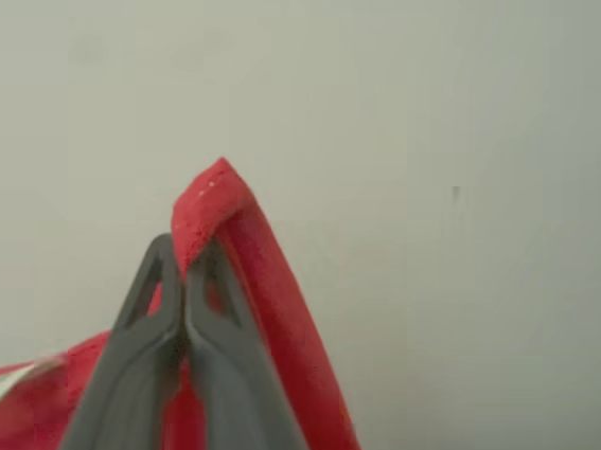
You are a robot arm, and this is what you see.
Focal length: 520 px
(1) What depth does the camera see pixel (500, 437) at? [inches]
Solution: 20.6 inches, roughly.
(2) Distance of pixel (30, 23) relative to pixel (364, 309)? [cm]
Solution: The distance is about 37.4 centimeters.
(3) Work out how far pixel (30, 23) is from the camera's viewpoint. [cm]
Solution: Roughly 38.9 centimeters.
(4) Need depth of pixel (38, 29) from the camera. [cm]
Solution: It's 39.2 centimeters away.
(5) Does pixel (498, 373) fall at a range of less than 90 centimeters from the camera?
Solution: yes
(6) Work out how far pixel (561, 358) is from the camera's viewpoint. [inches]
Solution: I'd say 20.0 inches.
